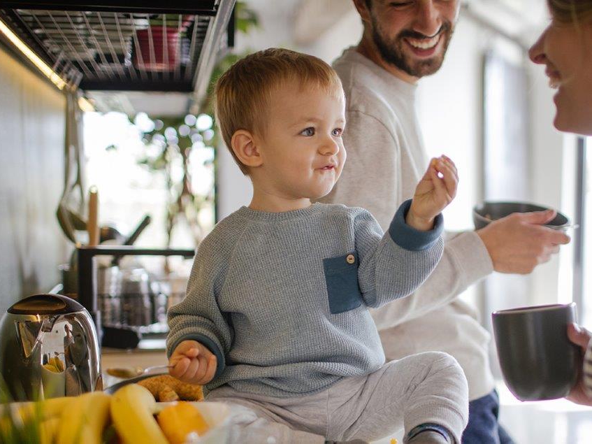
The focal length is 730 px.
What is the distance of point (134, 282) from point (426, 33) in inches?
41.4

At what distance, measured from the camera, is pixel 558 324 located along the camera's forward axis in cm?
87

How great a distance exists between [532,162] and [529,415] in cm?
216

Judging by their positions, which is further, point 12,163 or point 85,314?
point 12,163

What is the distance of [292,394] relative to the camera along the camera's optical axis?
933 millimetres

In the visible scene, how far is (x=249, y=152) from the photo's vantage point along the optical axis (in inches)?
39.9

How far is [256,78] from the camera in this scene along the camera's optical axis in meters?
0.98

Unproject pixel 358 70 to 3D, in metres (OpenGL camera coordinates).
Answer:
(0.11, 0.28, -1.35)

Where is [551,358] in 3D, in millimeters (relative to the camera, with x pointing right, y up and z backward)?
(309, -166, -872)

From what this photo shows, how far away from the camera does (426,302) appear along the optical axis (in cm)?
117

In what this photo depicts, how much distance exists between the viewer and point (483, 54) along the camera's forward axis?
19.0 ft

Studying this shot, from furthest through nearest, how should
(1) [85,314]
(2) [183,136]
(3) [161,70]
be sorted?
(2) [183,136], (3) [161,70], (1) [85,314]

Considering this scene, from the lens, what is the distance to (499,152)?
561cm

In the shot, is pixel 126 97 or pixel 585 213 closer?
pixel 126 97

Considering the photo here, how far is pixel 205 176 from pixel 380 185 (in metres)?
4.26

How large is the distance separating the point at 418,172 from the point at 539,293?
14.4 feet

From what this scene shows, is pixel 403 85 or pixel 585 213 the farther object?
pixel 585 213

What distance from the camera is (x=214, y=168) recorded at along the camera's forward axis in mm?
4989

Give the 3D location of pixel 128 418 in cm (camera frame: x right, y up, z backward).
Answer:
(-14, -17, -65)

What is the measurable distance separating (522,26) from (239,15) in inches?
83.8

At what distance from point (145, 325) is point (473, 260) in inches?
43.0

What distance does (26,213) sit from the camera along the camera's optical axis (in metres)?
1.62

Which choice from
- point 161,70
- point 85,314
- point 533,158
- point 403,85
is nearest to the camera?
point 85,314
